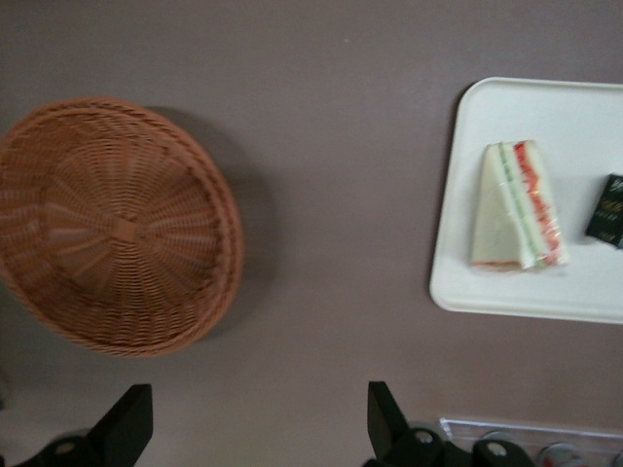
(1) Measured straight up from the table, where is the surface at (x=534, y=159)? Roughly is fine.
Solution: 2 cm
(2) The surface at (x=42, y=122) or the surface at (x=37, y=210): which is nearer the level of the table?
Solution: The surface at (x=37, y=210)
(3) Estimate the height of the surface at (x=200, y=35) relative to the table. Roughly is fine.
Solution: 0 cm
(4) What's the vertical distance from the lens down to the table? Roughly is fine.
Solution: 44 cm
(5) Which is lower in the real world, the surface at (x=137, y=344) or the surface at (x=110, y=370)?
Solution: The surface at (x=110, y=370)
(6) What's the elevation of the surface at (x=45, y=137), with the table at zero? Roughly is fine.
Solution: 4 cm
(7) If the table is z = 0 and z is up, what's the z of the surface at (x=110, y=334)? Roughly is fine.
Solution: 4 cm
